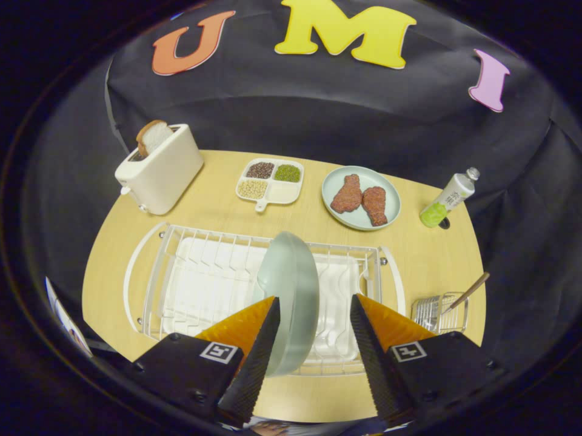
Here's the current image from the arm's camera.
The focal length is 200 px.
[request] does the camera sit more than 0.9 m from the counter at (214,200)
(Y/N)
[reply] N.
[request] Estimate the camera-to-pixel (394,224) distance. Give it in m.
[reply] 0.43 m.
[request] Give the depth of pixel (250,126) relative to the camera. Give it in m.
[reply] 0.55 m.
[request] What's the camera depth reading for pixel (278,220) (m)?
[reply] 0.43 m.
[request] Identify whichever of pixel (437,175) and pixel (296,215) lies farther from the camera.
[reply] Pixel (437,175).
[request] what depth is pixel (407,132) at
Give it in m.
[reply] 0.47 m.
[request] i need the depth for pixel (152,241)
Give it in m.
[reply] 0.38 m.
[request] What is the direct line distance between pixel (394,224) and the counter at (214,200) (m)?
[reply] 0.45 m.
